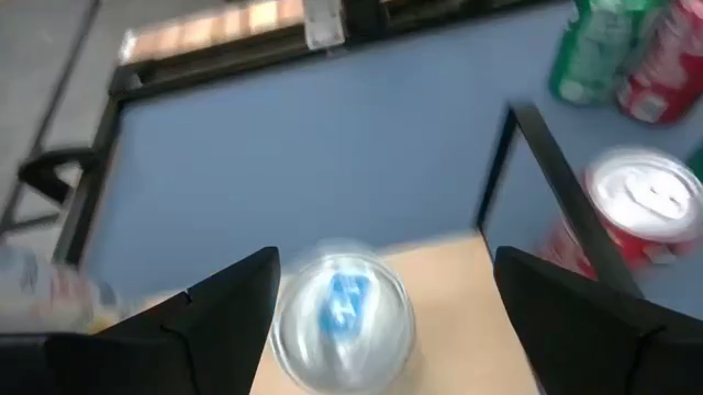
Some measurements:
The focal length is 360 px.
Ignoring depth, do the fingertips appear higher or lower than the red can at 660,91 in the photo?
lower
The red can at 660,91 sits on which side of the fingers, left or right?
right
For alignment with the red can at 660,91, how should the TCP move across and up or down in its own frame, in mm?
right: 269 mm, up: 40 mm
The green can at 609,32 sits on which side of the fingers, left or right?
right
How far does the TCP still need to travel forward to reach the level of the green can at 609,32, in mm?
about 244 mm
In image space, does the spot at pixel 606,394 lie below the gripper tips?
yes
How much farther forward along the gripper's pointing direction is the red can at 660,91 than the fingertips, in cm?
about 24.0 cm
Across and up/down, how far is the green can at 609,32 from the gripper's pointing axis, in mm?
right: 212 mm, up: 89 mm
